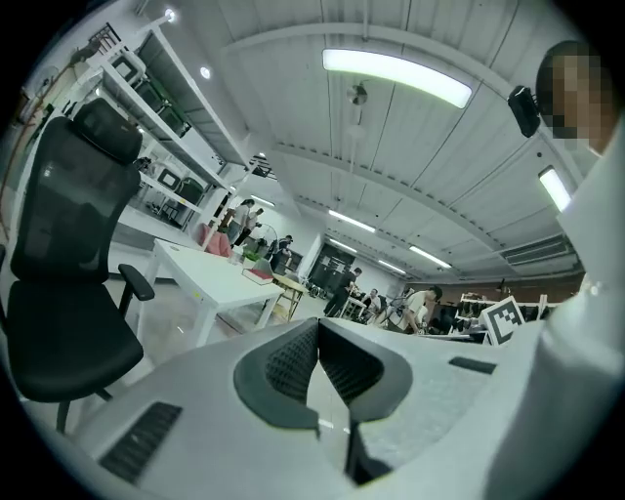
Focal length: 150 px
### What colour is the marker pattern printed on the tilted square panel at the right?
The marker pattern is black and white.

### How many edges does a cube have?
A cube has twelve edges.

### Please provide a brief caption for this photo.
Fisheye view of a busy indoor workspace

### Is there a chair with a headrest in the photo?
Yes, a chair with a headrest stands on the left side of the photo.

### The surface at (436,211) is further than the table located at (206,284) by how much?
around 1.42 metres

